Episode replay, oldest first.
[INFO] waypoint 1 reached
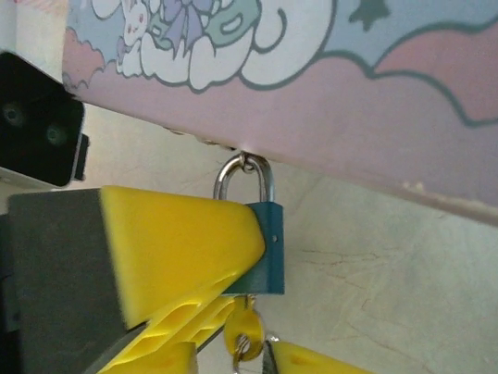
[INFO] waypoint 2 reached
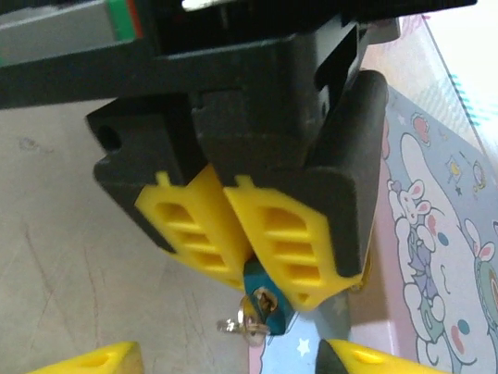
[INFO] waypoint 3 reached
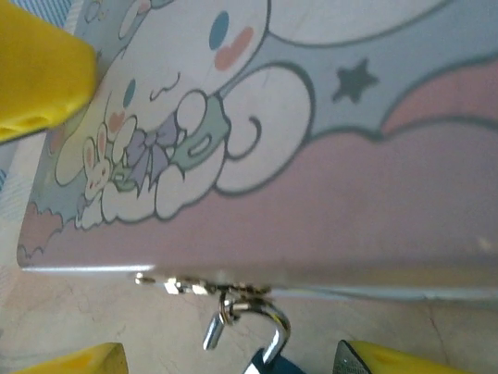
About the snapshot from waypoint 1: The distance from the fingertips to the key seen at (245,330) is 0.6 inches.
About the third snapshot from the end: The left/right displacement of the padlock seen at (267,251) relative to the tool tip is 0.4 inches to the right.
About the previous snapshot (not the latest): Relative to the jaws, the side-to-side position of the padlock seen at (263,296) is 0.4 inches to the right.
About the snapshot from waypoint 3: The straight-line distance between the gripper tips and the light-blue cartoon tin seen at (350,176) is 2.6 inches.
